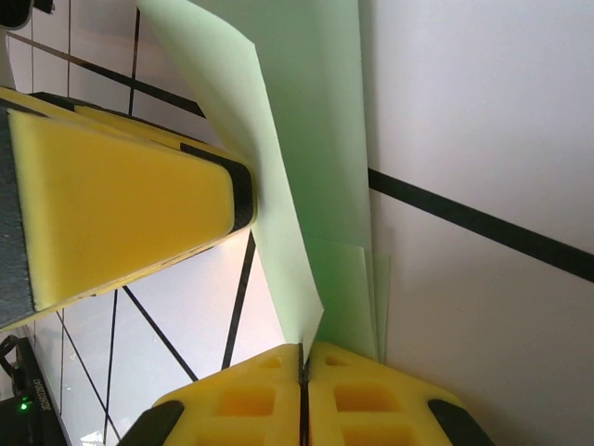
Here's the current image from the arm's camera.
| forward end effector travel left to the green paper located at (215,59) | 32 mm |
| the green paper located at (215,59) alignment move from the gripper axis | left 22 mm; up 69 mm |
